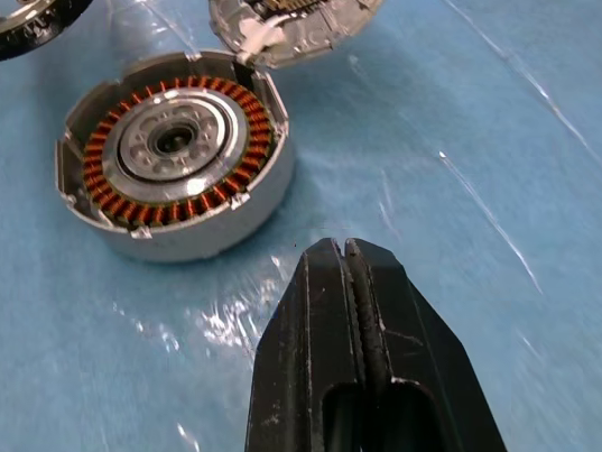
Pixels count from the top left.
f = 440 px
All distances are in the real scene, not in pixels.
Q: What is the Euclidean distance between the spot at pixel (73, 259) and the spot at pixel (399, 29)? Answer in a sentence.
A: A straight line from the spot at pixel (73, 259) to the spot at pixel (399, 29) would be 19.9 cm long.
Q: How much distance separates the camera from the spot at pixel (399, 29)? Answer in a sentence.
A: Looking through the camera, the spot at pixel (399, 29) is about 23.8 cm away.
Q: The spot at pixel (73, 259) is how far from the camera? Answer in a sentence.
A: Looking through the camera, the spot at pixel (73, 259) is about 18.3 cm away.
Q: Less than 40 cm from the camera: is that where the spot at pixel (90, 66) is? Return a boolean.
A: True
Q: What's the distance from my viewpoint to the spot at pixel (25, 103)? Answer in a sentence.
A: The range from the camera to the spot at pixel (25, 103) is 23.1 cm.
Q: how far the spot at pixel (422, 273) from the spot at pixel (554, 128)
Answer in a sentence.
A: The segment joining the spot at pixel (422, 273) and the spot at pixel (554, 128) has a length of 9.5 cm.
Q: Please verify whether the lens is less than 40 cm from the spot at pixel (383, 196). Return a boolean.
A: True
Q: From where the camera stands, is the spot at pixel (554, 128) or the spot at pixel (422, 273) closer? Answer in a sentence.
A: Of the spot at pixel (554, 128) and the spot at pixel (422, 273), the one in front from the camera's view is the spot at pixel (422, 273).
